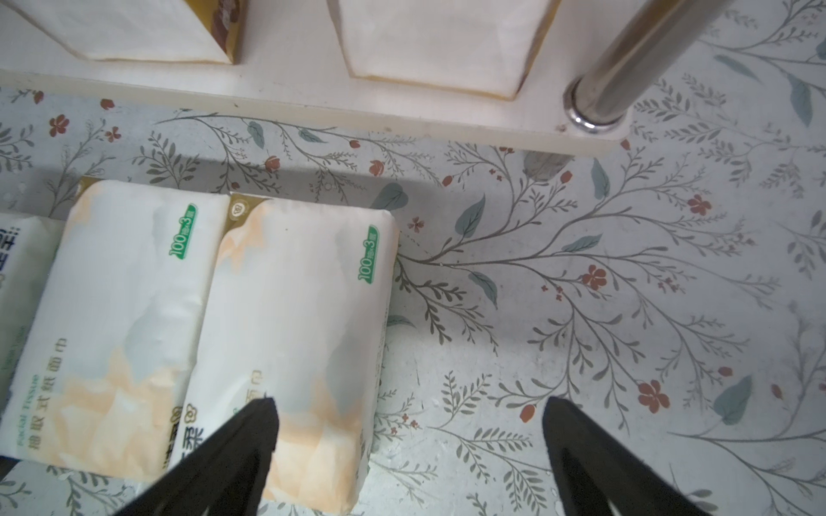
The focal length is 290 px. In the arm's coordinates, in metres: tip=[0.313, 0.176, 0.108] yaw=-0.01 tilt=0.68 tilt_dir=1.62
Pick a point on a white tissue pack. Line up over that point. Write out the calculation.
White tissue pack: at (107, 360)
Going straight down, the gripper lands at: (417, 369)
Gap right in the image: about -0.148 m
Gap up in the image: about 0.011 m
Image right, in the arm's axes = (cos(yaw), sin(yaw)) = (cos(-0.01), sin(-0.01)) = (1.000, -0.010)
Image up, in the arm's axes = (-sin(yaw), cos(yaw)) = (0.010, 1.000)
Move = gap right * image right + gap up * image up = -0.148 * (1.000, -0.010) + 0.011 * (0.010, 1.000) = (-0.148, 0.012) m
Target = tip + move = (0.313, 0.176) + (-0.148, 0.012) = (0.165, 0.188) m
Distance to move = sqrt((-0.148)^2 + 0.012^2) = 0.148 m
Lined up before the move (within 0.02 m)? 0.148 >= 0.02, so no
